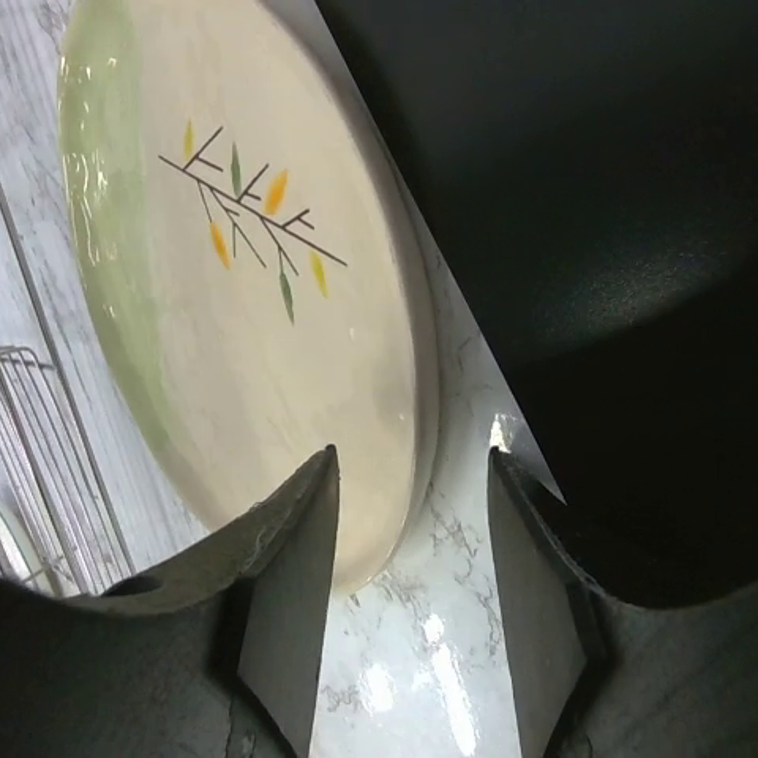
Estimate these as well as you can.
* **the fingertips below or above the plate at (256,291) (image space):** below
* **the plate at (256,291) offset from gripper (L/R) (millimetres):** left 50
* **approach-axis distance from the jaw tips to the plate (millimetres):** 70
